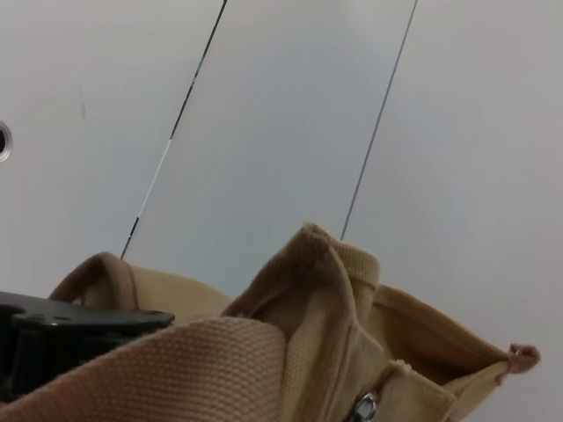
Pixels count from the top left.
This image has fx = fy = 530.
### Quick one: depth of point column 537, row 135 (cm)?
64.7 cm

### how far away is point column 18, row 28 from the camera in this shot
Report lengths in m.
0.739 m

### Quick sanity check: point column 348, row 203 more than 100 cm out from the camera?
no

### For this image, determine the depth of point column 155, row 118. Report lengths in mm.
906 mm

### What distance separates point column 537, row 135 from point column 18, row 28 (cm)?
69.6 cm

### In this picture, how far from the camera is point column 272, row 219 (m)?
0.774 m

